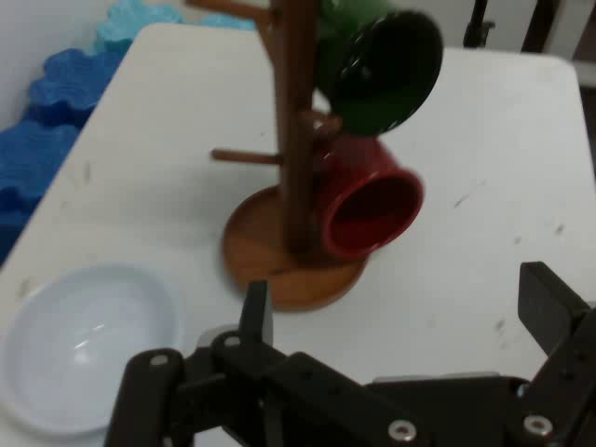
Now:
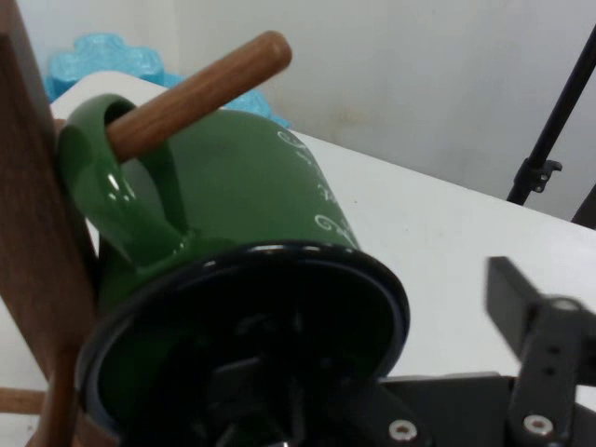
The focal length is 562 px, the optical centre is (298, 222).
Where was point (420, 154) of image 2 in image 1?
hidden
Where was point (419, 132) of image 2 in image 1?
hidden
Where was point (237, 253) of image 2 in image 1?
[384, 21]
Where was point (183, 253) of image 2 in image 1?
[363, 28]
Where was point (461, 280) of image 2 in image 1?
[446, 104]
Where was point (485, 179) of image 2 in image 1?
hidden
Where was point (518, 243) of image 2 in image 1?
[476, 74]
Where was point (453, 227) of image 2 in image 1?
hidden
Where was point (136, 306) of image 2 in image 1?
[353, 49]
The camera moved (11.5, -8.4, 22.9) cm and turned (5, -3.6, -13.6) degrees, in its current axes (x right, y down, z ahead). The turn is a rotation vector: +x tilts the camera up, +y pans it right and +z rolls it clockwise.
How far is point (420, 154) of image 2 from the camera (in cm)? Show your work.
Match in image 1: hidden, so can't triangulate
Depth by eye ≈ 101.4 cm
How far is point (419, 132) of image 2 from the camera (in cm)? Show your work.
Match in image 1: hidden, so can't triangulate
Depth by eye ≈ 98.4 cm
